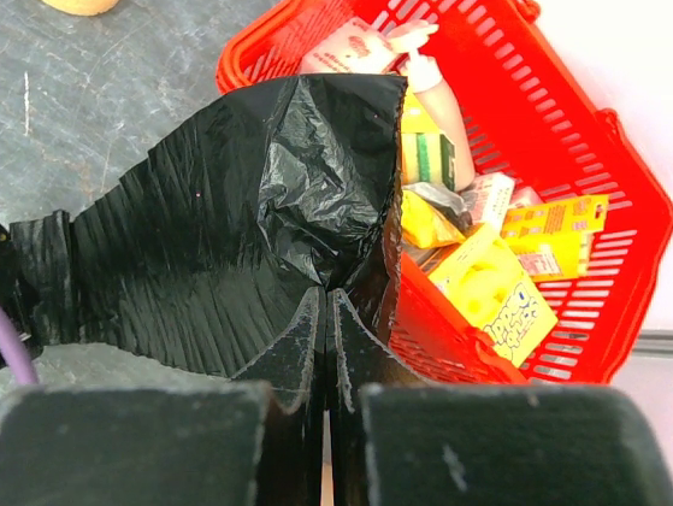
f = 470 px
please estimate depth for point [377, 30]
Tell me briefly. Depth: 0.58 m.
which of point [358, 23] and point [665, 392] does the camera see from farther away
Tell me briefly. Point [665, 392] lies farther out.
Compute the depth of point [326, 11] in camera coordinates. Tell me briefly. Approximately 0.43 m.
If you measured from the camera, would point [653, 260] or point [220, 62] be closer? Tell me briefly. Going with point [220, 62].
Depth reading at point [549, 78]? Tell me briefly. Somewhere near 0.50 m.
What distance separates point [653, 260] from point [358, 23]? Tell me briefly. Roughly 0.42 m in a straight line.
